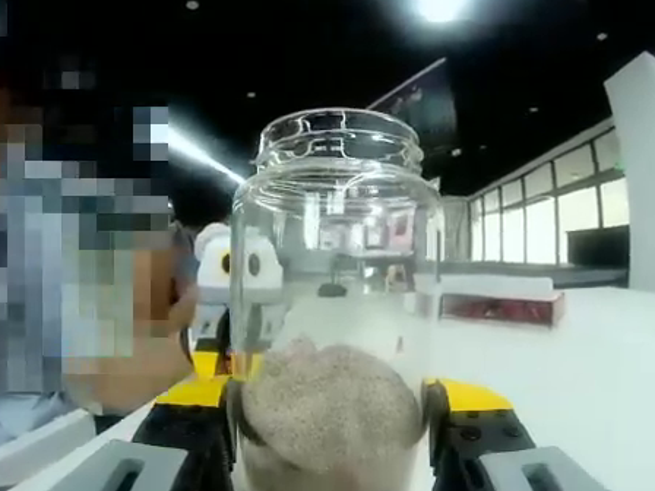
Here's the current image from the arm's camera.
Which is farther away in this picture, the point at (287, 401) or the point at (563, 160)?
[A] the point at (287, 401)
[B] the point at (563, 160)
[B] the point at (563, 160)
Find the distance between the point at (361, 40) and the point at (464, 434).
[A] 5.4 metres
[B] 2.8 metres
[B] 2.8 metres
Find the depth of the point at (456, 247).
[A] 5.8 metres
[B] 12.6 metres
[A] 5.8 metres
From the camera's point of view, is the point at (413, 21) or the point at (361, 40) farther away?
[A] the point at (361, 40)
[B] the point at (413, 21)
[A] the point at (361, 40)
Now determine: the point at (515, 18) or the point at (464, 434), which is farther from the camera?
[A] the point at (515, 18)
[B] the point at (464, 434)
[A] the point at (515, 18)
How far apart are the point at (413, 21) and the point at (287, 401) in real space, point to point?
[A] 1.4 metres
[B] 2.6 metres
[B] 2.6 metres
